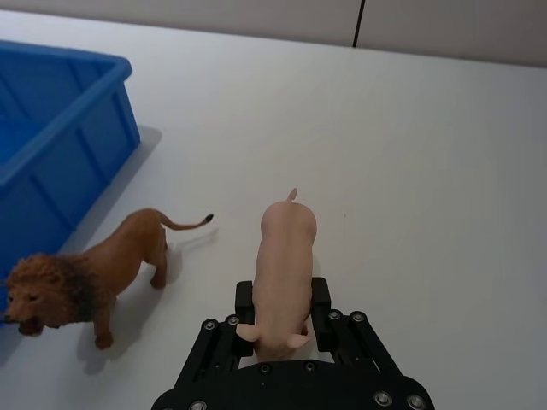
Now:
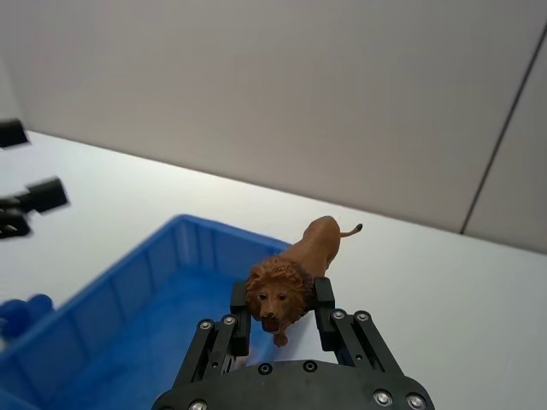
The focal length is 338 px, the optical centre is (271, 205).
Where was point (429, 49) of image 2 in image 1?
out of view
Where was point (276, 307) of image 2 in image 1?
moved
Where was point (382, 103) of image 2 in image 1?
out of view
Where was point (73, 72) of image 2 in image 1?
out of view
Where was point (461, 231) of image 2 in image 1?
[353, 43]
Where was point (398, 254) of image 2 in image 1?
[274, 72]
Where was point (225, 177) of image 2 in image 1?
[64, 17]
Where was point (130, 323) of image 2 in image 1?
out of view
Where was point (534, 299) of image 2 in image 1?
[420, 97]
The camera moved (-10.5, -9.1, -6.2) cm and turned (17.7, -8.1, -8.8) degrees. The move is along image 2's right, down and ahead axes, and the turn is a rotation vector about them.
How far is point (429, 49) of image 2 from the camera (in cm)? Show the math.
Same point in image 1: out of view, so can't triangulate
Depth by eye ≈ 42.8 cm
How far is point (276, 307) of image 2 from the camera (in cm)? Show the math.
Same point in image 1: it moved, so can't triangulate
Depth by eye ≈ 14.7 cm
